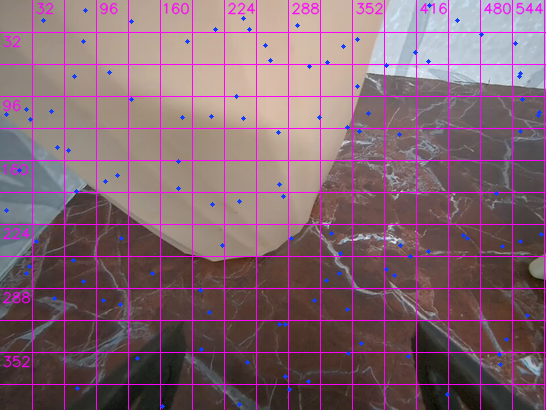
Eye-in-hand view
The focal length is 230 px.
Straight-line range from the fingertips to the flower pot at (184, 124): 3 inches.
